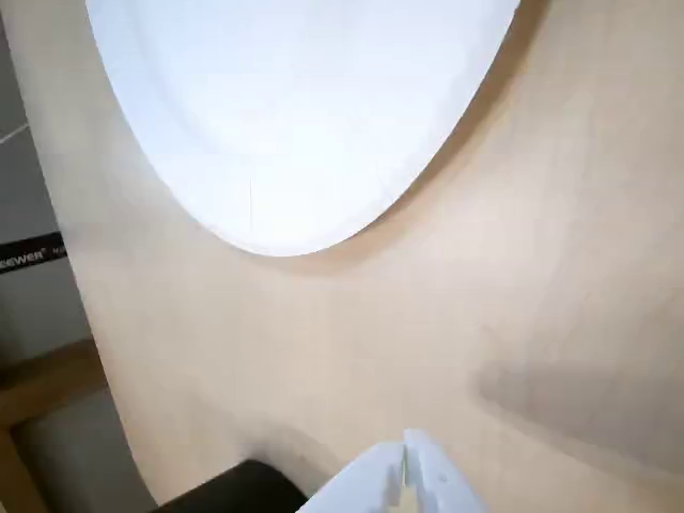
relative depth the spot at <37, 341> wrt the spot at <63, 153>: 17.0 in
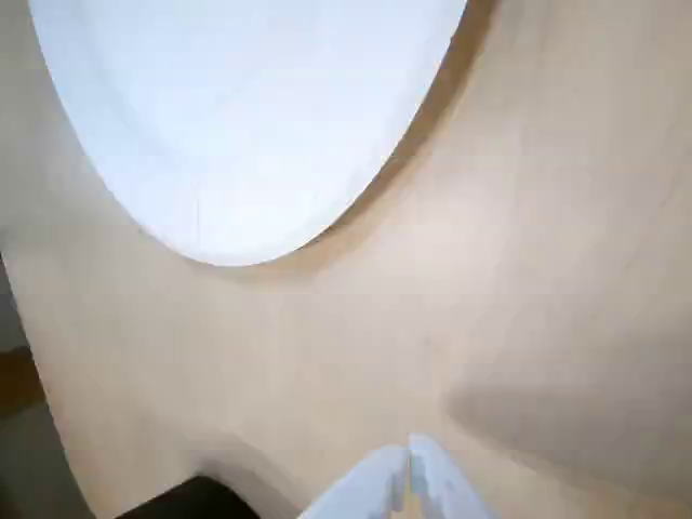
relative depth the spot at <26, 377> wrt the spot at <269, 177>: 21.5 in
